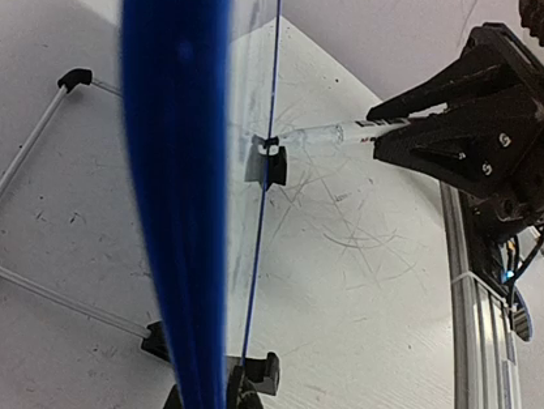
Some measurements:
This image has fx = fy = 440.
Depth reading at point (402, 310)? Give it in centimetres.
36.0 centimeters.
Depth reading at point (321, 295)? Give it in centimetres.
30.7 centimeters.
Depth reading at point (429, 340)? Give it in centimetres.
36.2 centimeters.
